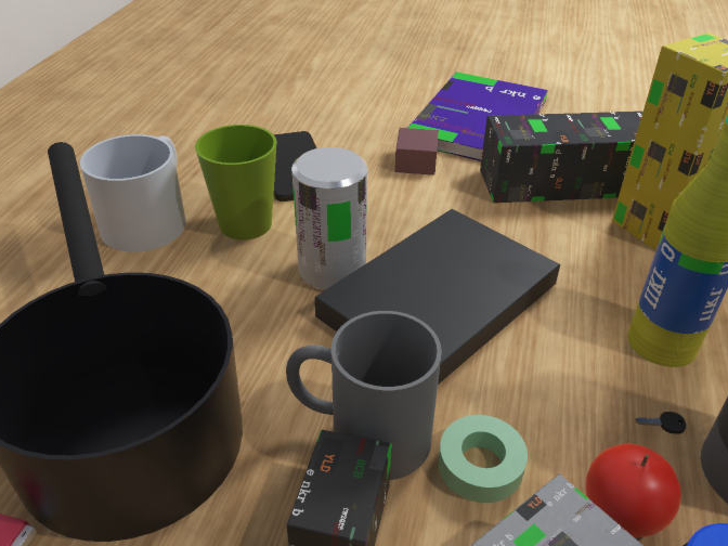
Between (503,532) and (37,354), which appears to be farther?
(37,354)

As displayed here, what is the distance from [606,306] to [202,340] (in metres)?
0.369

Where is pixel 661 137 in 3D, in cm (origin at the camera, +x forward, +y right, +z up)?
(67.1, 28.5, 13.0)

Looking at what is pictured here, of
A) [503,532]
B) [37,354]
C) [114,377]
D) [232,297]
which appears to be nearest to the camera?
[503,532]

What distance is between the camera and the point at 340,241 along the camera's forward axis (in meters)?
0.630

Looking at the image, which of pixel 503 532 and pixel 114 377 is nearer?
pixel 503 532

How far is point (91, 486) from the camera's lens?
431 millimetres

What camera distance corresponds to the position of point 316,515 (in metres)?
0.432

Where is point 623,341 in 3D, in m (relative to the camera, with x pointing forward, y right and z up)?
(0.622, 0.230, -0.061)

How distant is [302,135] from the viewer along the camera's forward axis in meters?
0.884

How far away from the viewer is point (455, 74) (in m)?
1.010

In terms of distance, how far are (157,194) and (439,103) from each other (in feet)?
1.374

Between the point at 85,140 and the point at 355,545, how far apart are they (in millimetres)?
664

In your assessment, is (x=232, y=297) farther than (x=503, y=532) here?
Yes

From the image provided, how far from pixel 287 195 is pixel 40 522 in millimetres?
416

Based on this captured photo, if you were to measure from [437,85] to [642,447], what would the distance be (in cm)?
67.8

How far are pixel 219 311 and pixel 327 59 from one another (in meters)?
0.681

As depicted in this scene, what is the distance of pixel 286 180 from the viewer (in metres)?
0.805

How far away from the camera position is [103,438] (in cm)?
53.4

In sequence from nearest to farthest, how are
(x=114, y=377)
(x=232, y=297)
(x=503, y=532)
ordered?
(x=503, y=532), (x=114, y=377), (x=232, y=297)

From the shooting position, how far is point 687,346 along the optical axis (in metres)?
0.583

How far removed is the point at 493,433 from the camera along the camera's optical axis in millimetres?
521

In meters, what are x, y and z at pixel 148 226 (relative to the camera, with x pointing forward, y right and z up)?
(0.700, -0.212, 0.046)
